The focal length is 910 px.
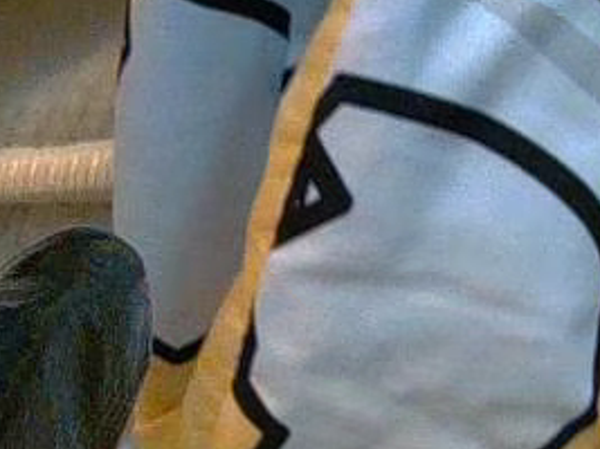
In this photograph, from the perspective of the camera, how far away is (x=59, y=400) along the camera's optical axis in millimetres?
79

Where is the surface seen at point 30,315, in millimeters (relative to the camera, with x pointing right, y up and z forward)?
(-23, -8, 79)

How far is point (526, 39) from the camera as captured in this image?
158mm

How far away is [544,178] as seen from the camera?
161 millimetres

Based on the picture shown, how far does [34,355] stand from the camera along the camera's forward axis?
0.075 metres

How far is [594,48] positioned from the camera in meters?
0.163

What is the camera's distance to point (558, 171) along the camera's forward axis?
16.2 centimetres

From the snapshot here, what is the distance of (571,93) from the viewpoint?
16.3 cm

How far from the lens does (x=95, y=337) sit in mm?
89

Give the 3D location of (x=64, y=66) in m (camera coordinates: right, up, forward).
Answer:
(-0.069, 0.047, 0.268)

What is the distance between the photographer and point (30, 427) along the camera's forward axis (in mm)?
73
